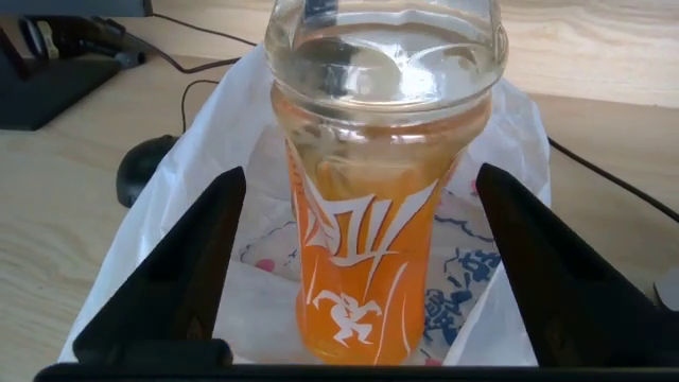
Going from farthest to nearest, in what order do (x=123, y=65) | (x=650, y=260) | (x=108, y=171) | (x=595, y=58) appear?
(x=123, y=65) > (x=595, y=58) > (x=108, y=171) > (x=650, y=260)

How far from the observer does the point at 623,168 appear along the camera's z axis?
1.004ft

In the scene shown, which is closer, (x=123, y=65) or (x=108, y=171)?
(x=108, y=171)

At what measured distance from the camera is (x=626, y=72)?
38.2 centimetres

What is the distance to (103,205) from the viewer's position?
0.28m

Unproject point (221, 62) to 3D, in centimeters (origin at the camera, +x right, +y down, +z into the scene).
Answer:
(-15.8, -17.7, 47.9)

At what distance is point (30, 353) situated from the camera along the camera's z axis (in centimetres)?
18.7

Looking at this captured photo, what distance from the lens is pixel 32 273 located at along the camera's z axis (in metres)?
0.23

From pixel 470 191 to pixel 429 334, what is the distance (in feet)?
0.39

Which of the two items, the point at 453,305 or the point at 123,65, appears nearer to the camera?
the point at 453,305

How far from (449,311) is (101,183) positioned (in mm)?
294

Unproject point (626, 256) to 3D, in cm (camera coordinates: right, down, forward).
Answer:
(19.4, 4.4, 23.0)

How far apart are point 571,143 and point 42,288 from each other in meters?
0.44

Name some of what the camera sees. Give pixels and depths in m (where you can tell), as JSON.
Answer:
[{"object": "bag", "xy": [159, 212], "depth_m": 0.159}, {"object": "bottle", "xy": [371, 212]}, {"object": "mouse", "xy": [142, 165], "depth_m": 0.265}]

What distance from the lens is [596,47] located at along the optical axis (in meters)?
0.37

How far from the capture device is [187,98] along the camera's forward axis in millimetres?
415

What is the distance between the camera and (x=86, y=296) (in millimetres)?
213

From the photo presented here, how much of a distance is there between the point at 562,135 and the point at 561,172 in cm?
7.0
